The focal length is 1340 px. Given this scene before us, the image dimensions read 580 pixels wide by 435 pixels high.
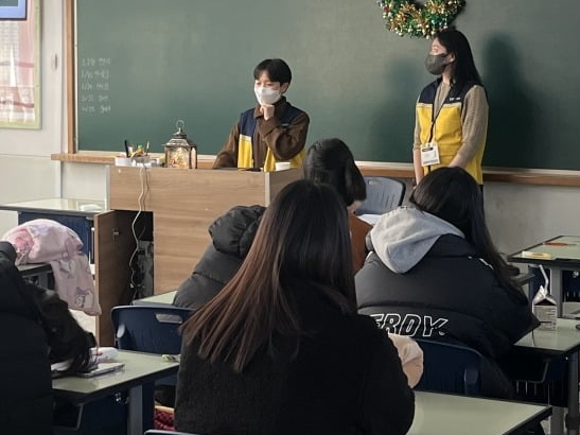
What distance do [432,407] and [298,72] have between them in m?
5.28

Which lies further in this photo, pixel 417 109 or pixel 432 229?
pixel 417 109

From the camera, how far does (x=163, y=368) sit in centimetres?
381

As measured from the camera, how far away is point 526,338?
409 cm

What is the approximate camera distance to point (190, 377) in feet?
9.71

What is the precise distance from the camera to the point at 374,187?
773 cm

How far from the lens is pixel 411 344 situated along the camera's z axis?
3.34 metres

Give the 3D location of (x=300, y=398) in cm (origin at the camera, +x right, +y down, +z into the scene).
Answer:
(2, 38, 282)

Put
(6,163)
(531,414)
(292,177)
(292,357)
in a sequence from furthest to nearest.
1. (6,163)
2. (292,177)
3. (531,414)
4. (292,357)

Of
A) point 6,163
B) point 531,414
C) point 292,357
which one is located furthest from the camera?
point 6,163

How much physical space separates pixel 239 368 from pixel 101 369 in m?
0.99

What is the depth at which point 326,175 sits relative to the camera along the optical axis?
513cm

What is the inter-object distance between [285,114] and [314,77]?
100 centimetres

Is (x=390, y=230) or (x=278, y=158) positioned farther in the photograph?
(x=278, y=158)

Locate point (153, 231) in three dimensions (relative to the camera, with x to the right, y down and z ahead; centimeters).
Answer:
(-72, 7, 702)

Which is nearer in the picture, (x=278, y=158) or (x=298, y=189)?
(x=298, y=189)

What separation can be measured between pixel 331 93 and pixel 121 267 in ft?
6.55

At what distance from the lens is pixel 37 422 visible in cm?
314

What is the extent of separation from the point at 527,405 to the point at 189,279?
1.43 metres

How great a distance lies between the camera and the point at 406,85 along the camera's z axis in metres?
8.09

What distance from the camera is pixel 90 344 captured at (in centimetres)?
369

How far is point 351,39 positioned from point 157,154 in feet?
5.01

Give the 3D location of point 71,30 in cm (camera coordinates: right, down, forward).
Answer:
(-153, -131, 930)
